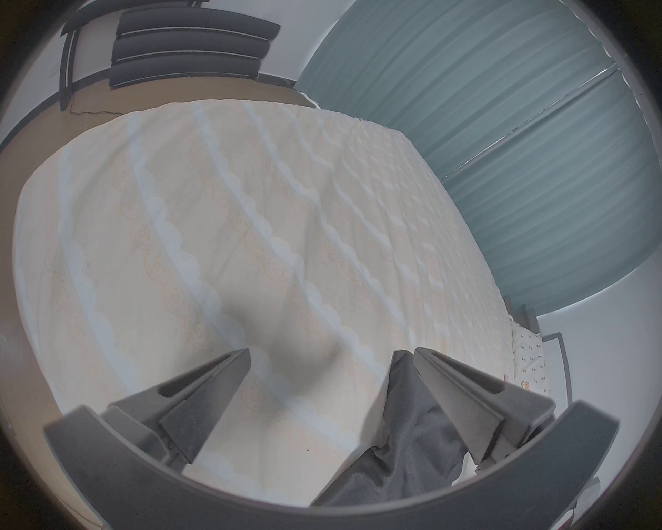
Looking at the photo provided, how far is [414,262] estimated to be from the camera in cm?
29.6

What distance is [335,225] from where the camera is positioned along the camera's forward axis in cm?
21.2

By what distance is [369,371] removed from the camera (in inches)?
6.45

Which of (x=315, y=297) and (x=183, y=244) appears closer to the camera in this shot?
(x=183, y=244)

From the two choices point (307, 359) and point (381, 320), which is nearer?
point (307, 359)

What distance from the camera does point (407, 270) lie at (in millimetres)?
271

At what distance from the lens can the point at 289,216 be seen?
6.97 inches

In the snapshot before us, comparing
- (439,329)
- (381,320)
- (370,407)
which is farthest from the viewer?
(439,329)

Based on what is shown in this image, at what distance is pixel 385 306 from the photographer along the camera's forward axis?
0.690 ft

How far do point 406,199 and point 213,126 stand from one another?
1.321ft

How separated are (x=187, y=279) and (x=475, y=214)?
1688mm

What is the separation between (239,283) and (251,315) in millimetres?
26

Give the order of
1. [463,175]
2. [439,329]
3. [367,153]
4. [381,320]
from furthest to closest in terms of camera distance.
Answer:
1. [463,175]
2. [367,153]
3. [439,329]
4. [381,320]

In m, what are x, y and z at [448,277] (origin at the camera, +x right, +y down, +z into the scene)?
(0.284, 0.029, 0.384)

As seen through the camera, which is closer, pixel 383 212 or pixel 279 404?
pixel 279 404

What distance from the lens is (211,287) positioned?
11.3 centimetres

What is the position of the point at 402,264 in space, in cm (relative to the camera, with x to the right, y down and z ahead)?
(11.2, 0.0, 26.7)

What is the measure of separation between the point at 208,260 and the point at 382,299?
0.186 metres

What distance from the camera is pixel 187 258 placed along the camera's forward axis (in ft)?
0.356

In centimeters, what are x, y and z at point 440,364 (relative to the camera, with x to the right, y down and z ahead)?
(5.0, 4.6, 6.7)

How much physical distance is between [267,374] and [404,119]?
5.523ft

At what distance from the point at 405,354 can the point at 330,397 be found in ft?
0.366

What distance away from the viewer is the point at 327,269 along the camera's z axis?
0.594ft
